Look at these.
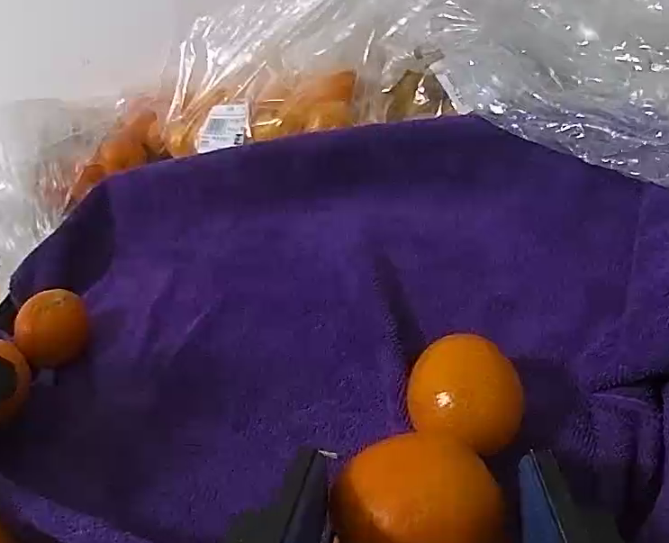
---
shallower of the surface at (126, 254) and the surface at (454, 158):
The surface at (454, 158)
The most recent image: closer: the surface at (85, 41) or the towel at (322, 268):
The towel at (322, 268)
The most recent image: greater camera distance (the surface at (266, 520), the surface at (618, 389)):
The surface at (618, 389)
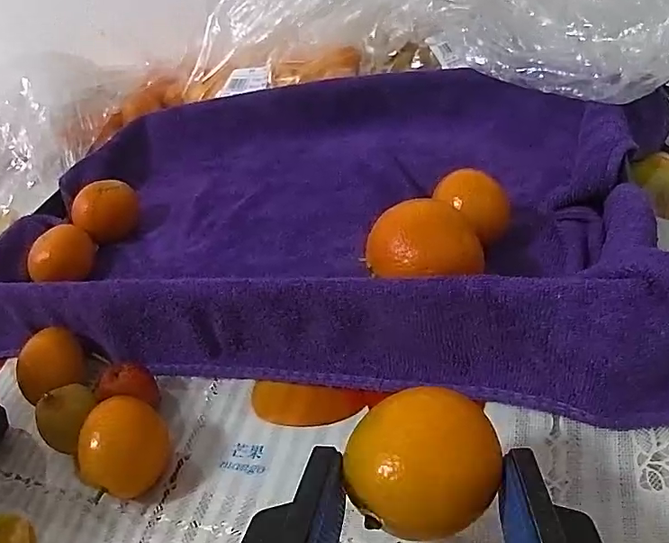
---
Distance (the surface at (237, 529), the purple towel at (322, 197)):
181 mm
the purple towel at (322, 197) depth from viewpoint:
290 mm
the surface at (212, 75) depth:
473 mm
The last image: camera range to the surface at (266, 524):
86 mm
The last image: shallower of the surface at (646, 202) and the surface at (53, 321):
The surface at (646, 202)
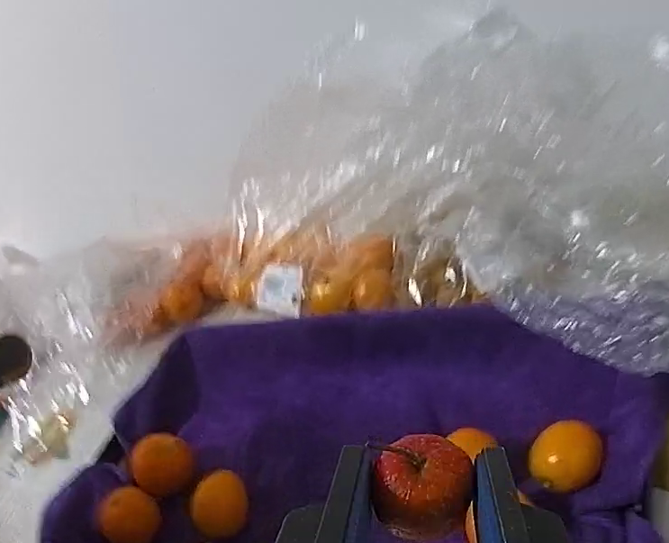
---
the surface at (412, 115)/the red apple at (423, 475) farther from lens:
The surface at (412, 115)
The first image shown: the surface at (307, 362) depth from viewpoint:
200 mm
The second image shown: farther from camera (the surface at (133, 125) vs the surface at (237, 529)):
The surface at (133, 125)
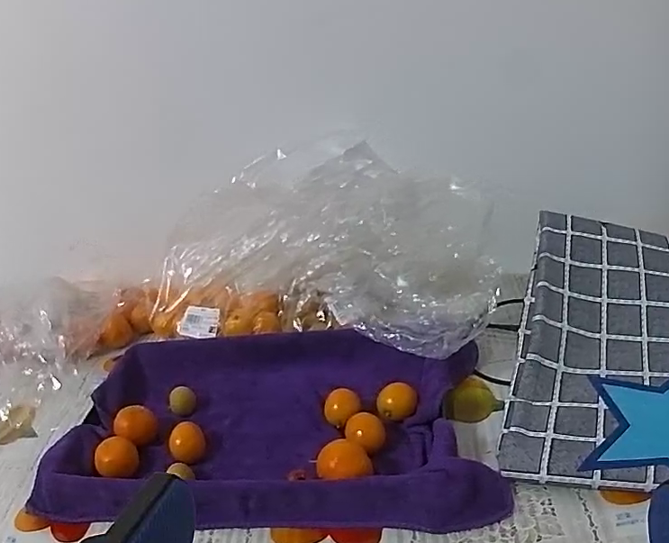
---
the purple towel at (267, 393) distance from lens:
530 mm
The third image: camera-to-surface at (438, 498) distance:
102 mm
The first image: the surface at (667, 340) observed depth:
123 mm
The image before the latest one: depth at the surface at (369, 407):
330 mm
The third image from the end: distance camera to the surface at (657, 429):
139 mm
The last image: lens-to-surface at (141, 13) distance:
618 mm
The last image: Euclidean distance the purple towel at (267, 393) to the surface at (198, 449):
104 mm
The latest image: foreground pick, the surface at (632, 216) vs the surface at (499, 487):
The surface at (499, 487)
